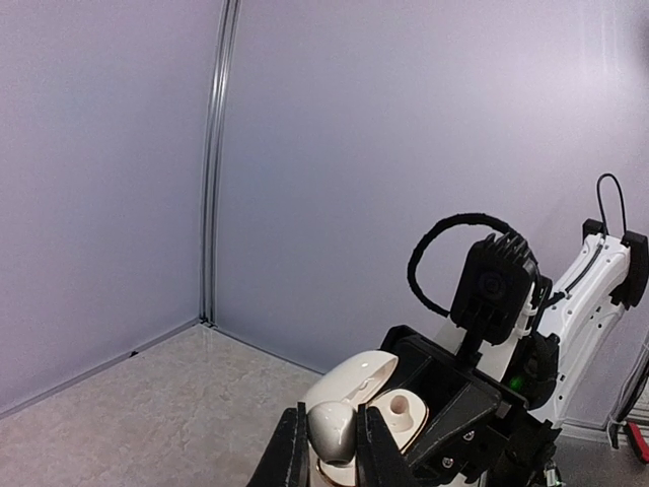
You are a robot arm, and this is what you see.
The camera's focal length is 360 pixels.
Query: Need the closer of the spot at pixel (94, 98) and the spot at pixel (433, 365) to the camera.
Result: the spot at pixel (433, 365)
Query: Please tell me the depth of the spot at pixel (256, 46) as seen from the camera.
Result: 74 cm
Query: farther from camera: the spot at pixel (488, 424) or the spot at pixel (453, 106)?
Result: the spot at pixel (453, 106)
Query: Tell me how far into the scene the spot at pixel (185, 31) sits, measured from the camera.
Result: 65 cm
